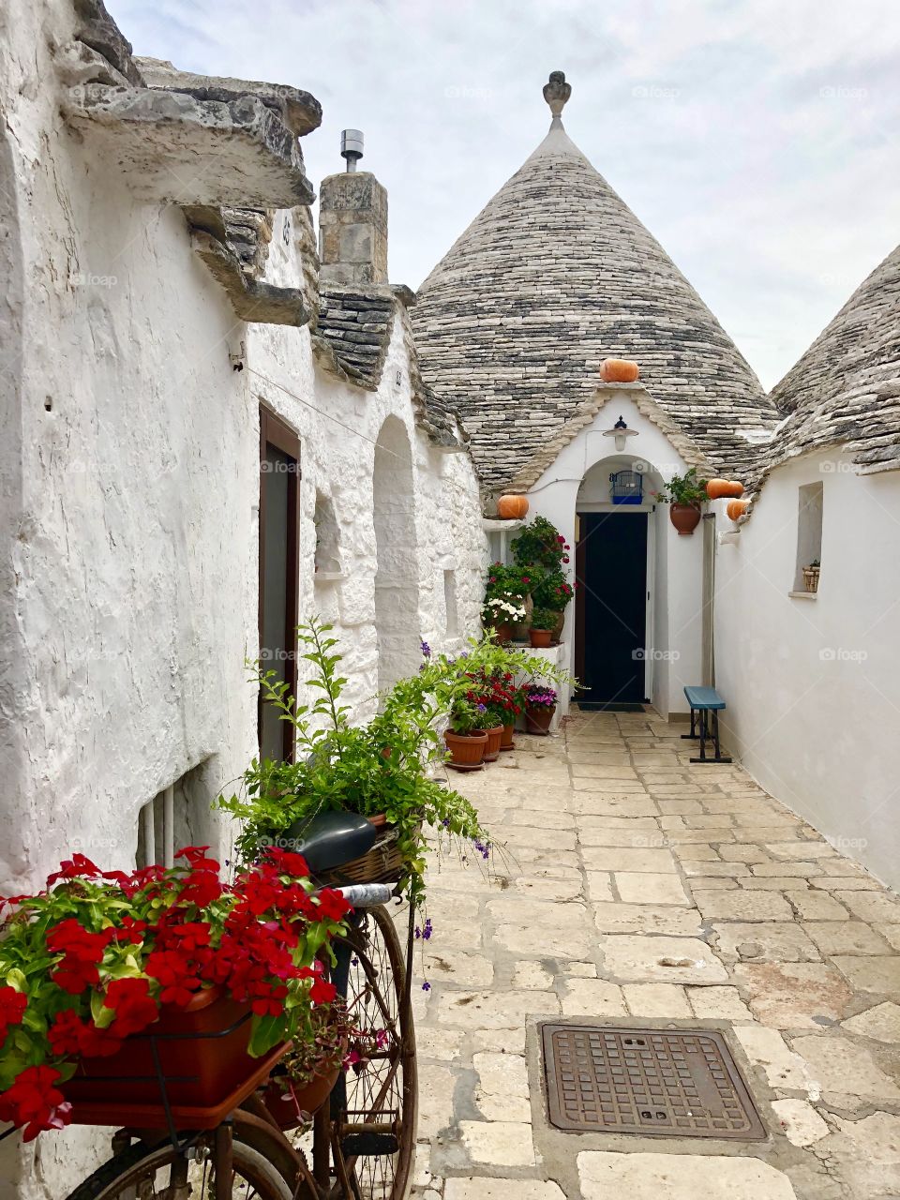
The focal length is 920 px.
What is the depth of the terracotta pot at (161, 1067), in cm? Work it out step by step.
Edge pixels: (71, 1123), (248, 1012)
Real span: about 30.9 cm
Span in the image = sqrt((248 - 71)^2 + (1123 - 1012)^2) = 209 px
Distance from the camera = focal length * real span / span in the image = 920 * 30.9 / 209 = 136.0 cm
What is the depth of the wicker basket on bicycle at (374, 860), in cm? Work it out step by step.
Edge pixels: (325, 885), (392, 825)
Real span: about 22.6 cm
Span in the image = sqrt((392 - 325)^2 + (885 - 825)^2) = 90 px
Distance from the camera = focal length * real span / span in the image = 920 * 22.6 / 90 = 231.0 cm
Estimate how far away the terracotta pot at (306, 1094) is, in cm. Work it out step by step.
Edge pixels: (263, 1094), (340, 1072)
Real span: about 16.4 cm
Span in the image = sqrt((340 - 263)^2 + (1094 - 1072)^2) = 80 px
Distance from the camera = focal length * real span / span in the image = 920 * 16.4 / 80 = 188.6 cm
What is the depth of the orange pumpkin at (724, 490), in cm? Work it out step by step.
Edge pixels: (705, 489), (744, 488)
Real span: about 40.1 cm
Span in the image = sqrt((744 - 705)^2 + (489 - 488)^2) = 39 px
Distance from the camera = focal length * real span / span in the image = 920 * 40.1 / 39 = 945.9 cm
